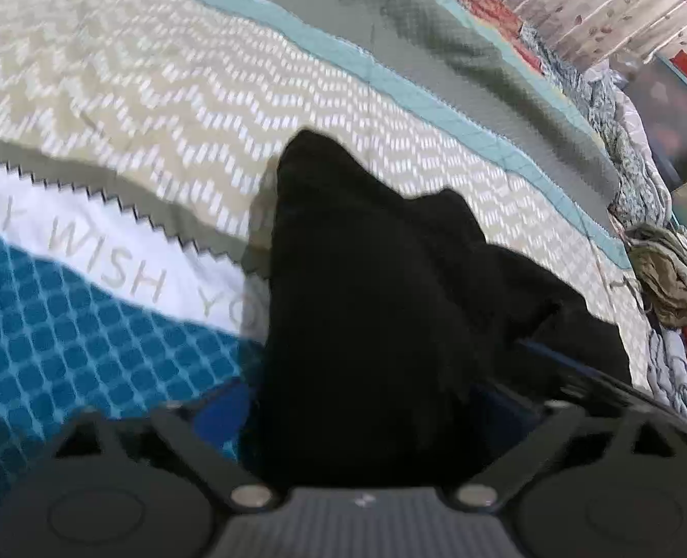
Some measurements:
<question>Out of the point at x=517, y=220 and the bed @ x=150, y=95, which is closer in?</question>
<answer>The bed @ x=150, y=95, by the look of it.</answer>
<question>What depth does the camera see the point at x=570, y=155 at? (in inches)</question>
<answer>It's roughly 26.6 in from the lens.</answer>
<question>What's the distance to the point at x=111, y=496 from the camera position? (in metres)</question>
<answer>It's 0.053 m away.</answer>
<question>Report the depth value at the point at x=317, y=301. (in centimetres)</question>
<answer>The depth is 15.1 cm.</answer>
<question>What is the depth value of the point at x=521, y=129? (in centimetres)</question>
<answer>Depth: 60.1 cm.</answer>
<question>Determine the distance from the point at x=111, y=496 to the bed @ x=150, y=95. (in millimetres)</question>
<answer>Roughly 235 mm in a straight line.</answer>
